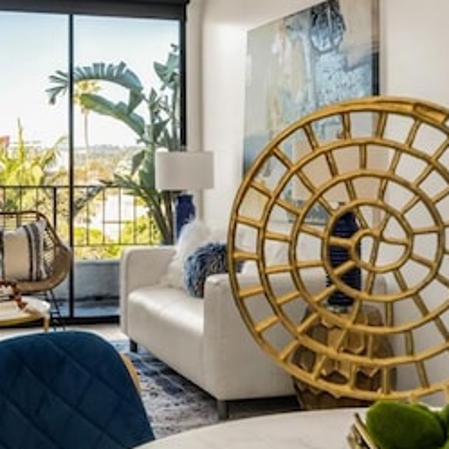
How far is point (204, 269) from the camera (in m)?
4.443
